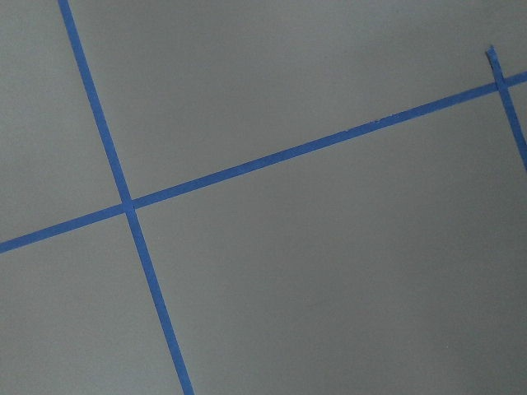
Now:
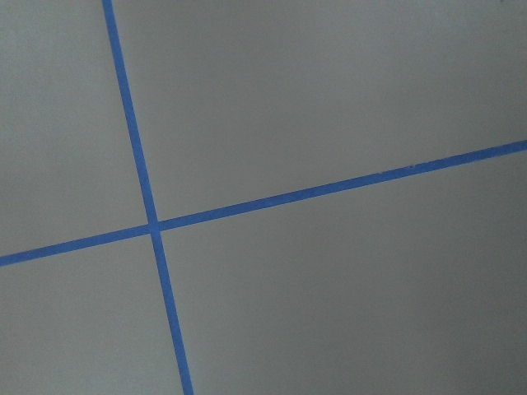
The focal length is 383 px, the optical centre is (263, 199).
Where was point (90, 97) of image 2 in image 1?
[51, 82]
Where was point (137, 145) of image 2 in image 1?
[103, 125]
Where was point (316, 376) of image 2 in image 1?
[304, 337]
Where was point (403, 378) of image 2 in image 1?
[390, 329]
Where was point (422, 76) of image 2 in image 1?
[377, 32]
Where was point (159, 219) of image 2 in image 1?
[132, 197]
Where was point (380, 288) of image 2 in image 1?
[358, 243]
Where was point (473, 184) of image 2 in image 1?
[437, 133]
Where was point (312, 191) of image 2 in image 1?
[282, 154]
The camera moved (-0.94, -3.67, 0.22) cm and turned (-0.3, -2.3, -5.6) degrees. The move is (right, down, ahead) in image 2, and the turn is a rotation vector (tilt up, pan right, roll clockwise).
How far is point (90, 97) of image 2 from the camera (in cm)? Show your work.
Same point in image 1: (51, 82)
Lens distortion: small
Corrected for the turn = (51, 82) rotated by (0.3, 2.3, 5.6) degrees = (82, 63)
Shift in y = 63 - 97 = -34 px
Pixels from centre = 63 - 199 = -136 px
Depth = (focal length * move down - pixels from centre * move ahead) / shift = (383 * (-3.67) - (-136) * 0.22) / (-34) = (-1405.61 - (-29.92)) / (-34) = -1375.69 / (-34) = 40.5 cm
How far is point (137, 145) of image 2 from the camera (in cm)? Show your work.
Same point in image 1: (103, 125)
Lens distortion: small
Corrected for the turn = (103, 125) rotated by (0.3, 2.3, 5.6) degrees = (128, 110)
Shift in y = 110 - 145 = -35 px
Pixels from centre = 110 - 199 = -89 px
Depth = (focal length * move down - pixels from centre * move ahead) / shift = (383 * (-3.67) - (-89) * 0.22) / (-35) = (-1405.61 - (-19.58)) / (-35) = -1386.03 / (-35) = 39.6 cm
